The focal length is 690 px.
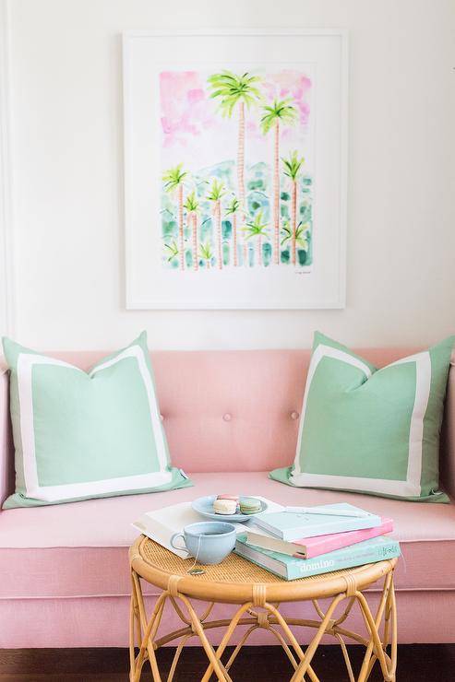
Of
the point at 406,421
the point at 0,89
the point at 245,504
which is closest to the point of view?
the point at 245,504

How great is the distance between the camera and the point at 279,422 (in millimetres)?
2271

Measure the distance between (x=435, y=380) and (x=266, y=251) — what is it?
0.81 meters

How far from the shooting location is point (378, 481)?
77.0 inches

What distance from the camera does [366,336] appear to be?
2.57 metres

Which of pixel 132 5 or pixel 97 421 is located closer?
pixel 97 421

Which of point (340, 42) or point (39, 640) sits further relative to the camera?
point (340, 42)

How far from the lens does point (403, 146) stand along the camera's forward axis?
2506mm

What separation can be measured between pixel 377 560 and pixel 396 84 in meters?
1.81

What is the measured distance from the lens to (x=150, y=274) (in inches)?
99.0

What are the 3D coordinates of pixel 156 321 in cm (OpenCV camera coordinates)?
(-26, -7, 254)

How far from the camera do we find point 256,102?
97.2 inches

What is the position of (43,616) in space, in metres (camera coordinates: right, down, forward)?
(-0.45, 0.67, 1.68)

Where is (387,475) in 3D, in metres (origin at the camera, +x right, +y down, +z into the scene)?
(0.45, 0.38, 1.95)

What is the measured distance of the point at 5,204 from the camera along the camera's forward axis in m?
2.43

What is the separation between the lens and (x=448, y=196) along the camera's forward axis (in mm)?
2521

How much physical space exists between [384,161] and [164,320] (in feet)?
3.25

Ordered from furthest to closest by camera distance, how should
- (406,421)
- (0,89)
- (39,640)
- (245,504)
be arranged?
1. (0,89)
2. (406,421)
3. (39,640)
4. (245,504)

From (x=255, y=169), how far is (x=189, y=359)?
74 cm

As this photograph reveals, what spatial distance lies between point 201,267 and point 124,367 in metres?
0.56

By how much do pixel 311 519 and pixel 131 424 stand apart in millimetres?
834

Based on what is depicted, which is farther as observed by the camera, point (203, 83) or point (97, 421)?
point (203, 83)

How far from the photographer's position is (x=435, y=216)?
2.53 metres
